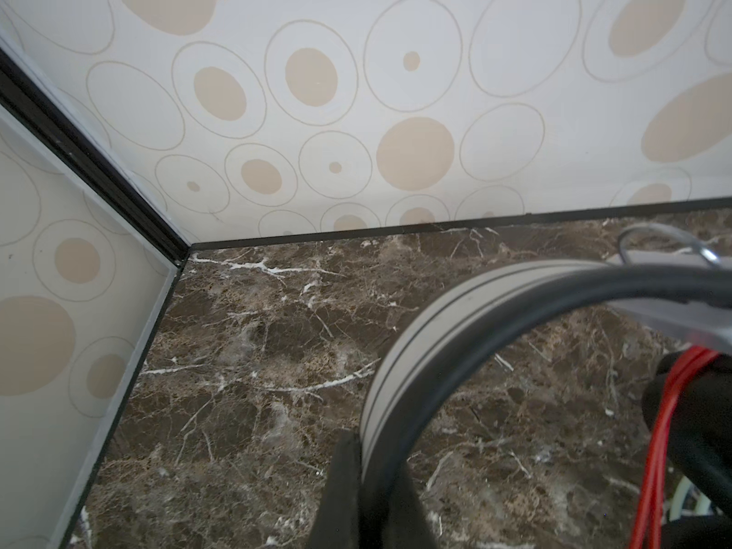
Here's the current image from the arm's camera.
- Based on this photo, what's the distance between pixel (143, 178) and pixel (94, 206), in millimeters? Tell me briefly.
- ~74 mm
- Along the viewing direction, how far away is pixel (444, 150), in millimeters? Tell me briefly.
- It's about 408 mm away.
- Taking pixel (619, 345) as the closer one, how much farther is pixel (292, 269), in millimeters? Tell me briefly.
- About 134 mm.
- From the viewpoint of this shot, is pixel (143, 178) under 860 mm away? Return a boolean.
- true
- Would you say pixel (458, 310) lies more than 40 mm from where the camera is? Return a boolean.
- true
